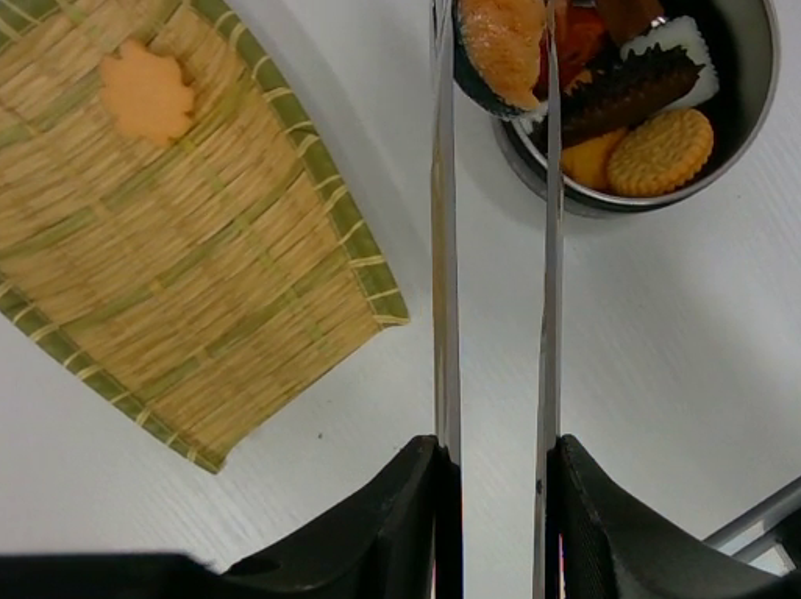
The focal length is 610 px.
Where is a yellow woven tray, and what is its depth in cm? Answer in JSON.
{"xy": [199, 276], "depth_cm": 29.9}
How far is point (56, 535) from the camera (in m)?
0.32
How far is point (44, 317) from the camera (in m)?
0.28
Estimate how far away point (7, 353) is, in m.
0.31
